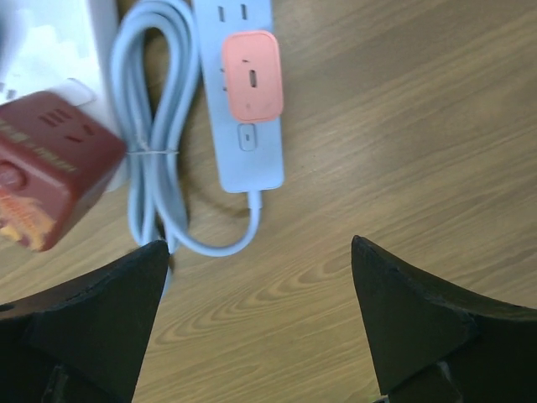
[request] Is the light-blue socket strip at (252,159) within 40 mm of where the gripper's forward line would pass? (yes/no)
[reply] Yes.
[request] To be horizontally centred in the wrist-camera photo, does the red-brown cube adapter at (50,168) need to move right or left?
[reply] Right.
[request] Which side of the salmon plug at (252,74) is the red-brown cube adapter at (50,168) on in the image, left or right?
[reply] Left.
